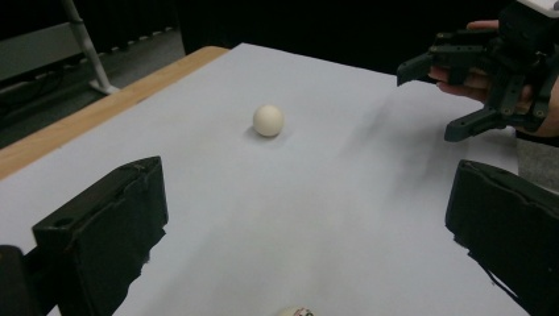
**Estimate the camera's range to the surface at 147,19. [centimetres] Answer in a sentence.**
The surface at 147,19 sits 215.2 centimetres from the camera.

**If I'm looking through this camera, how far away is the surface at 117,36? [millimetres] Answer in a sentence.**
The surface at 117,36 is at a depth of 2019 millimetres.

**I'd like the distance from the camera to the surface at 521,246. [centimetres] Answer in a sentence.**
Along the camera's viewing axis, the surface at 521,246 is 6.7 centimetres out.

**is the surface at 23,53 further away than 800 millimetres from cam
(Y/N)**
Y.

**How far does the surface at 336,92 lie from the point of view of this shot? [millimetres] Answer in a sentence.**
The surface at 336,92 lies at roughly 458 millimetres from the camera.

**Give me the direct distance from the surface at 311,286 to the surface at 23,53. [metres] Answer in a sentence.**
The actual distance between the surface at 311,286 and the surface at 23,53 is close to 1.700 metres.

